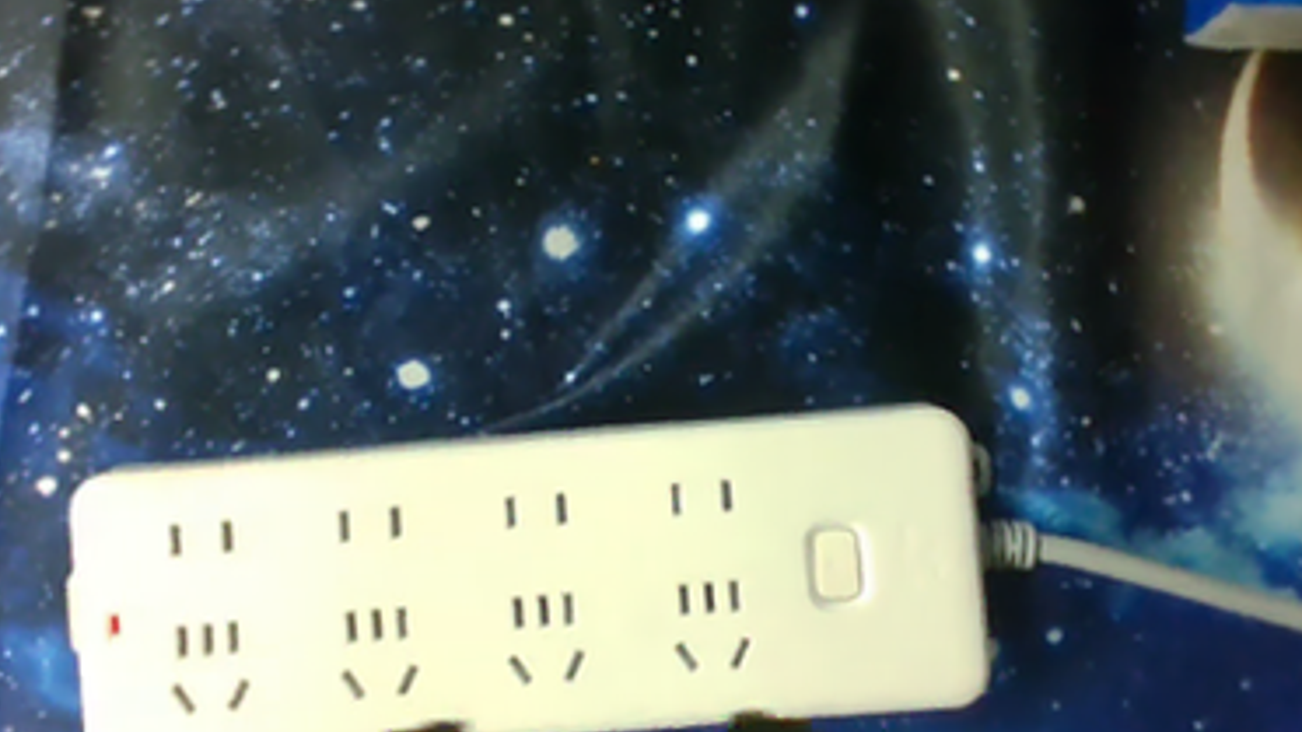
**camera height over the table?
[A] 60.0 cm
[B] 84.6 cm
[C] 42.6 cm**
C

